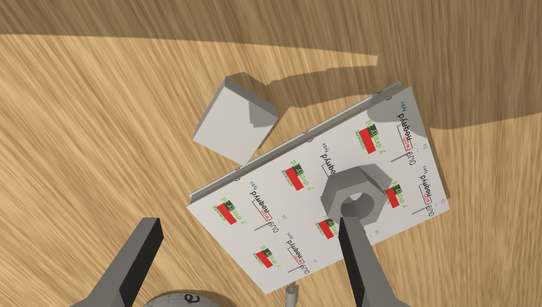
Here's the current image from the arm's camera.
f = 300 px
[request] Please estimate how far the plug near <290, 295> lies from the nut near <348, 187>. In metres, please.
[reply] 0.148 metres
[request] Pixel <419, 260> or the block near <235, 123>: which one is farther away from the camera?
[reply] pixel <419, 260>
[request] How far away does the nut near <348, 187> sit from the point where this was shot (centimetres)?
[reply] 20.4 centimetres
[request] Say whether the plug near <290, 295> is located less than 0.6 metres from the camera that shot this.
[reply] yep
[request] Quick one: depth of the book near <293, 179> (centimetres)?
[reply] 22.1 centimetres
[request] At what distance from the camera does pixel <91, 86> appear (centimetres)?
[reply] 19.1 centimetres
